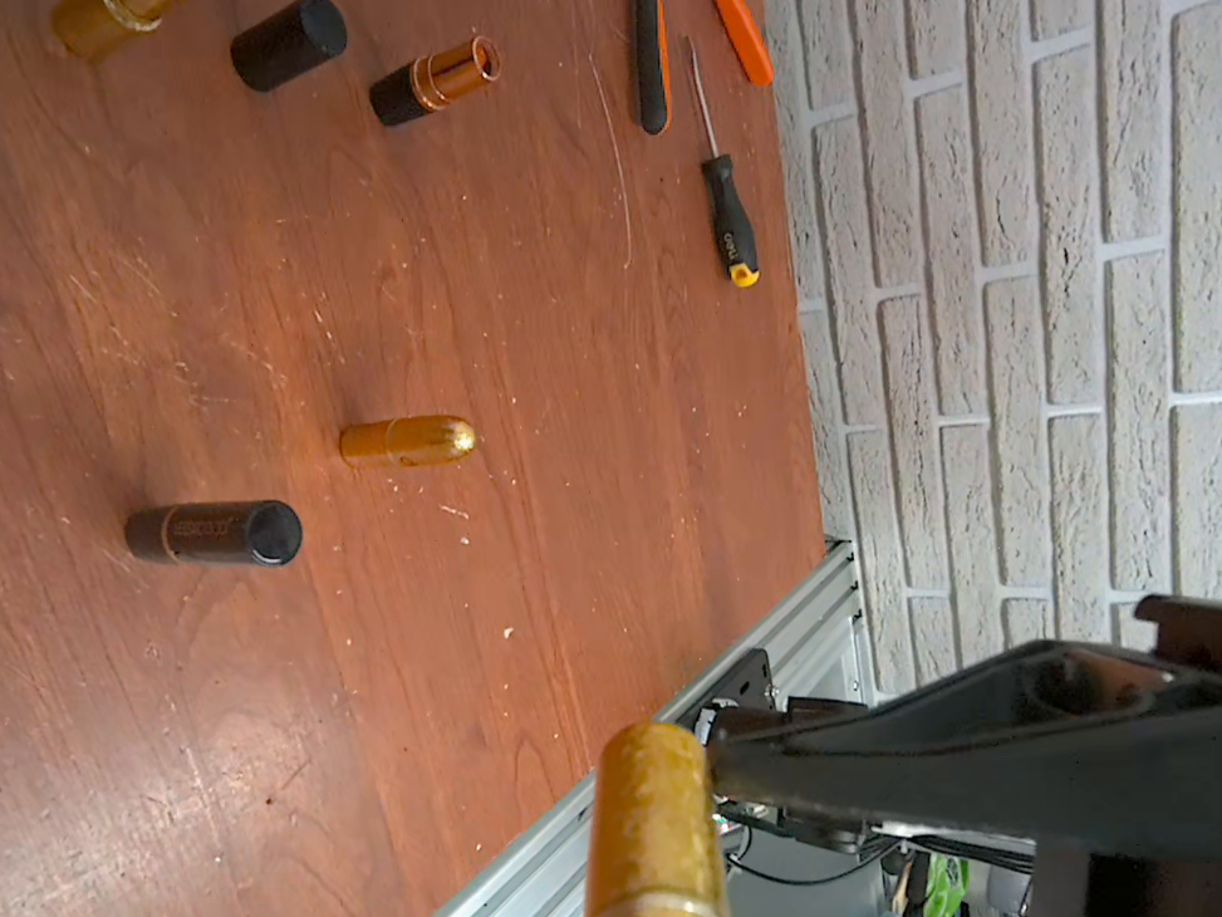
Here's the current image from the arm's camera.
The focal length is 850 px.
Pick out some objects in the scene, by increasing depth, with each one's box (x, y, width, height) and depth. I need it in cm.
1. gold cap: [339, 415, 140, 52], 34.6 cm
2. black screwdriver: [683, 38, 77, 250], 62.4 cm

